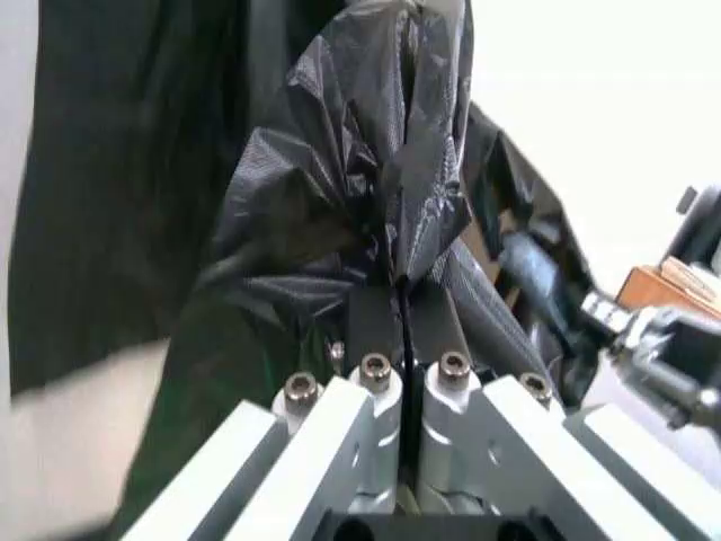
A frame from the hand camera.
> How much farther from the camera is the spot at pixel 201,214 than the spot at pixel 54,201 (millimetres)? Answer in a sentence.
The spot at pixel 201,214 is farther by 74 millimeters.
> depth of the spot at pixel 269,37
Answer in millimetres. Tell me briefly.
Around 335 millimeters.
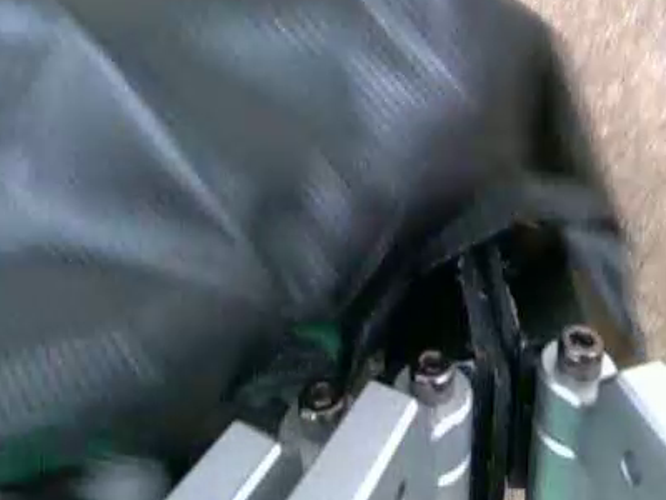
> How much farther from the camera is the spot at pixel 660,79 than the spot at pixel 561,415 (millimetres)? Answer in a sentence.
The spot at pixel 660,79 is farther by 247 millimeters.
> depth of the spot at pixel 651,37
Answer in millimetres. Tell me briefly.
Around 342 millimeters.
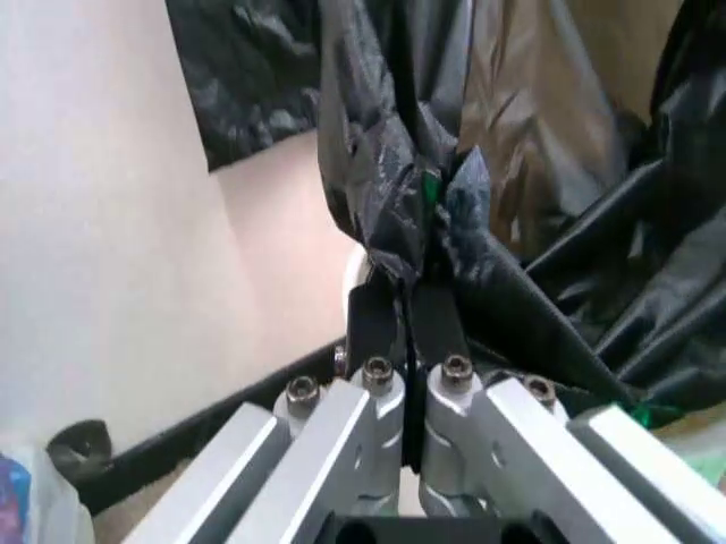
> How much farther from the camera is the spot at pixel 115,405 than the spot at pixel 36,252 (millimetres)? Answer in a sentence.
The spot at pixel 115,405 is farther by 86 millimeters.
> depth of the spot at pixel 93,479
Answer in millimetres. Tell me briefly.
Around 484 millimeters.
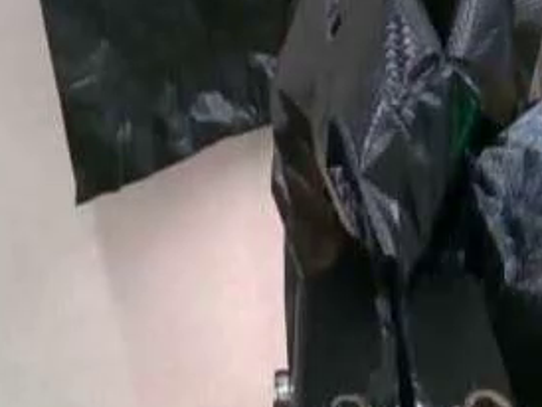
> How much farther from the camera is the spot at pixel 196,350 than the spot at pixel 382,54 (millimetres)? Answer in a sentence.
The spot at pixel 196,350 is farther by 393 millimeters.
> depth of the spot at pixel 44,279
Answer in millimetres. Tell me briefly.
Around 445 millimeters.
